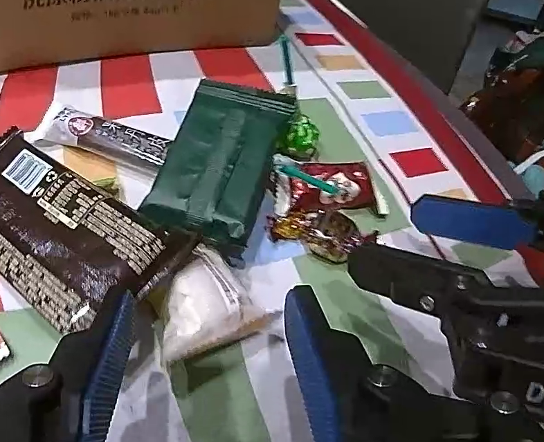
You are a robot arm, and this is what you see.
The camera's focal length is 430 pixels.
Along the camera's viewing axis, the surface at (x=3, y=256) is 0.143 metres out.
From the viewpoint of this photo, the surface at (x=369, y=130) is 0.277 metres away.
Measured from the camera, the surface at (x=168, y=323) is 0.148 metres away.
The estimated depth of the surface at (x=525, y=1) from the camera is 2.579 metres.
